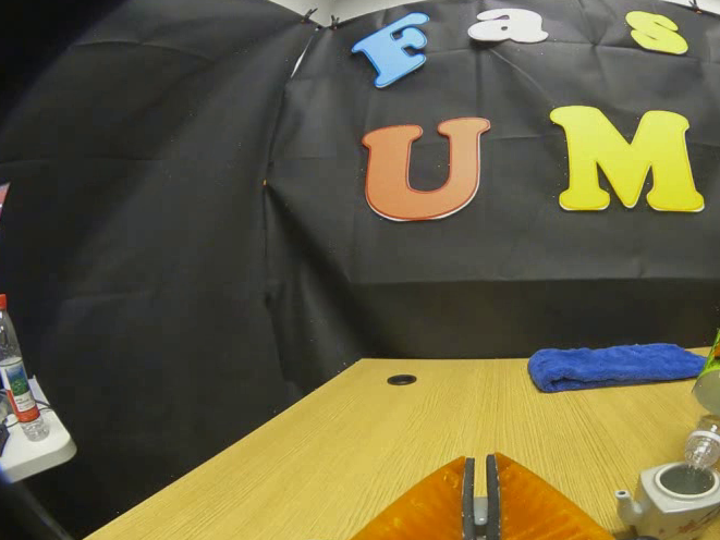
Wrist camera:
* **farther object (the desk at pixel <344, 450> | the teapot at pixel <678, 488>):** The desk
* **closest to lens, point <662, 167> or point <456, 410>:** Point <456, 410>
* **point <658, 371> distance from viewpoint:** 35.2cm
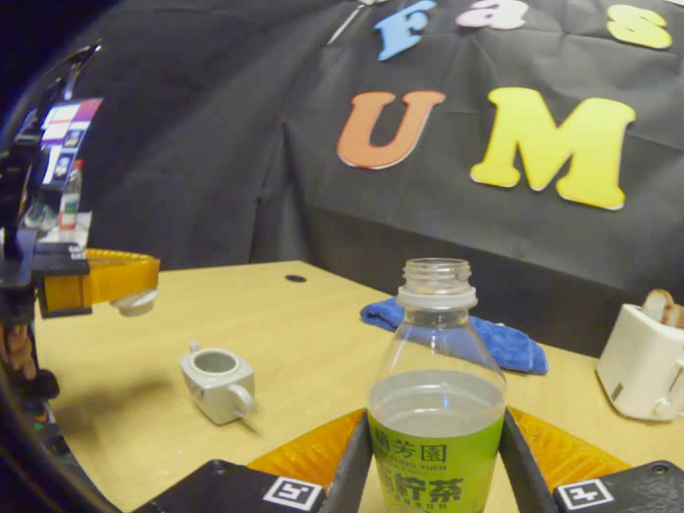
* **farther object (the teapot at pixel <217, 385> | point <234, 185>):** Point <234, 185>
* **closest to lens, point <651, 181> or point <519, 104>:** Point <651, 181>
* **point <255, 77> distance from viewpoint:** 93.9cm
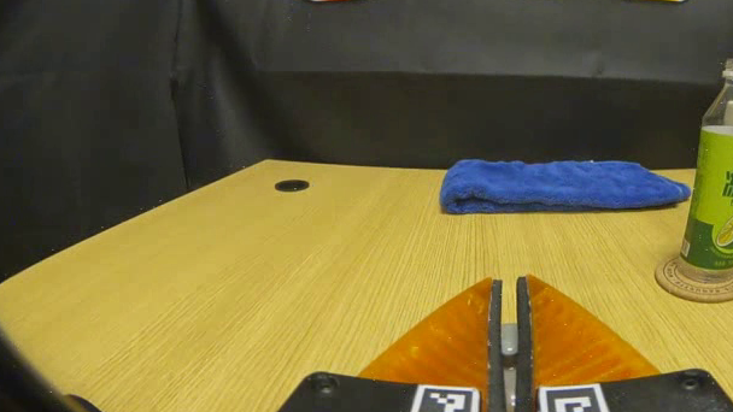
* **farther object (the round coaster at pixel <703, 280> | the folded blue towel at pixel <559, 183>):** The folded blue towel
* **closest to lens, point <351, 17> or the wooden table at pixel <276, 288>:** The wooden table at pixel <276, 288>
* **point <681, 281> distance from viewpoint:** 22.0cm
